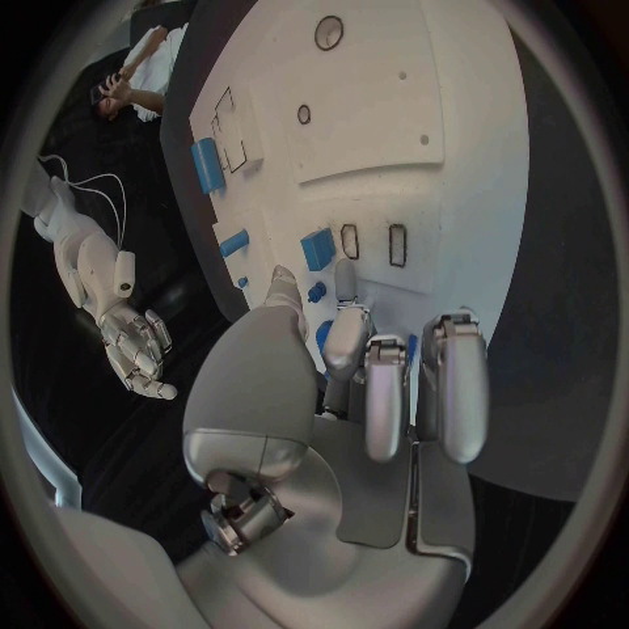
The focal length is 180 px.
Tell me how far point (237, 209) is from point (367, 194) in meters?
0.19

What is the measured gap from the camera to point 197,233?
409 millimetres

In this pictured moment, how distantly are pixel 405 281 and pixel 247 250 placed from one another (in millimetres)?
208

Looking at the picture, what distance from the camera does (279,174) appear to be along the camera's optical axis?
0.15 meters

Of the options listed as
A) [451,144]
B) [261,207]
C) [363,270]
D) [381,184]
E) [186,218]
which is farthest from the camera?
[186,218]

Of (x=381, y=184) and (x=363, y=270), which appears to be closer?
(x=381, y=184)

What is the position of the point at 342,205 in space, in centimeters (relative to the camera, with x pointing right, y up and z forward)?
(1.8, 6.4, 12.1)

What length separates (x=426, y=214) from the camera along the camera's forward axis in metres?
0.09

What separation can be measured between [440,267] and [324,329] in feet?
0.44

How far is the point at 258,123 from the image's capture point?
0.13 metres

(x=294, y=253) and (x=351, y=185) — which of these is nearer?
(x=351, y=185)

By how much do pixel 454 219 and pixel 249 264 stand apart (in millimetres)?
246

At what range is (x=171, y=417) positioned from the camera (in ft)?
2.11

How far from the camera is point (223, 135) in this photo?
0.486 feet

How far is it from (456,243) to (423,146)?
0.05 m

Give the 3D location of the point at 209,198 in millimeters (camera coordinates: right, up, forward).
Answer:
(-204, 174, 269)

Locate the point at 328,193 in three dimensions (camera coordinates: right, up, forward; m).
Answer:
(0.008, 0.077, 0.129)

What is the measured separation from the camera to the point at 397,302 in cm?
13.8

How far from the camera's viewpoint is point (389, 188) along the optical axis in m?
0.10

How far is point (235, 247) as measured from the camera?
20.4 cm

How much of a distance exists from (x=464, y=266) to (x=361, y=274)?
7.8 cm

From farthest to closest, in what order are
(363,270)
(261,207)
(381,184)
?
(261,207) > (363,270) > (381,184)

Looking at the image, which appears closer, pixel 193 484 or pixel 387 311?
pixel 387 311
